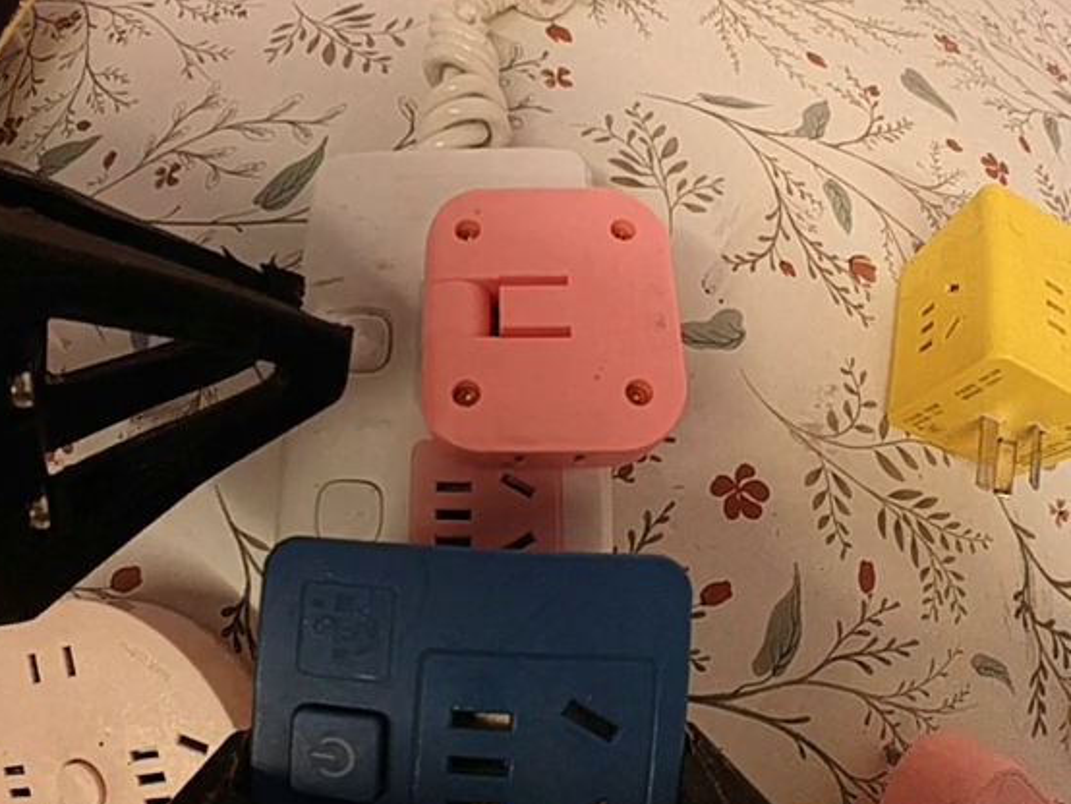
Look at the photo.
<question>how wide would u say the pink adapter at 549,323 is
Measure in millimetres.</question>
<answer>55 mm</answer>
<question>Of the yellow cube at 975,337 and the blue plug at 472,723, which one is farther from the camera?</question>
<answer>The yellow cube</answer>
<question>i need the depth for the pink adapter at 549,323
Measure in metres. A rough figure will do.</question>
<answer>0.14 m</answer>
